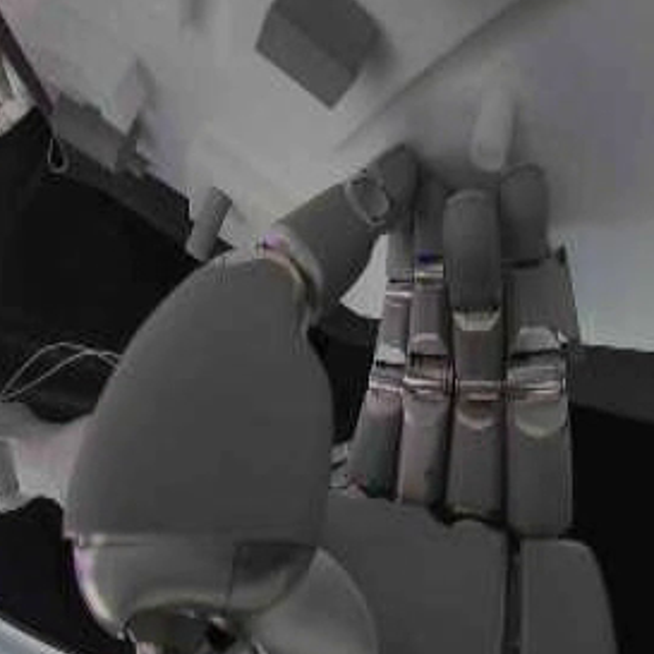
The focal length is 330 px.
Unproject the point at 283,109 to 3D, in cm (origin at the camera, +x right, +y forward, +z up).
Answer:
(-1.6, 10.8, 6.4)

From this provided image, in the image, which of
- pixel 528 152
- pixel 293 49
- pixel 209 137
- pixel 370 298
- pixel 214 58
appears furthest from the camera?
pixel 370 298

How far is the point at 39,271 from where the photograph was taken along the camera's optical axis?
1.879 feet

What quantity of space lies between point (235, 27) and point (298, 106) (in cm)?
3.1

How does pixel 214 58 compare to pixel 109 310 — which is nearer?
pixel 214 58

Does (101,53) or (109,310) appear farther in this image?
(109,310)

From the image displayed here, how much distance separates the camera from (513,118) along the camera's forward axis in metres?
0.070

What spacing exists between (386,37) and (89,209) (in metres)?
0.893

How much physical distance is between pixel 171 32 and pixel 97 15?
3.9 cm

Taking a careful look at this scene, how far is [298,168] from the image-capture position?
0.462 ft

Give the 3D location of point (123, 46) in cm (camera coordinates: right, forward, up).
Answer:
(-9.0, 10.4, 9.7)

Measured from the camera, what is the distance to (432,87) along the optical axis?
0.075 meters

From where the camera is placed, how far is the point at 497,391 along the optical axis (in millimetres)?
84

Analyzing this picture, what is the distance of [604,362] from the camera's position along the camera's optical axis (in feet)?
0.534

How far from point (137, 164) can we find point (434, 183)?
23.6cm

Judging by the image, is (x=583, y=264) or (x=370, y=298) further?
(x=370, y=298)

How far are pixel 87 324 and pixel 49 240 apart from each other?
0.195 m

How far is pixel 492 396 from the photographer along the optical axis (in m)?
0.084

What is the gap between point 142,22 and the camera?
0.292ft

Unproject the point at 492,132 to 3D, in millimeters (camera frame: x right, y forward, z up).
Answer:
(40, 67, 37)

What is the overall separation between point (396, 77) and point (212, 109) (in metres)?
0.095

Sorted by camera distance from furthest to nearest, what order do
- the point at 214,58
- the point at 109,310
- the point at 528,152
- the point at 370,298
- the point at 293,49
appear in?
the point at 109,310, the point at 370,298, the point at 214,58, the point at 528,152, the point at 293,49

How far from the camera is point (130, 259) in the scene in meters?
0.794
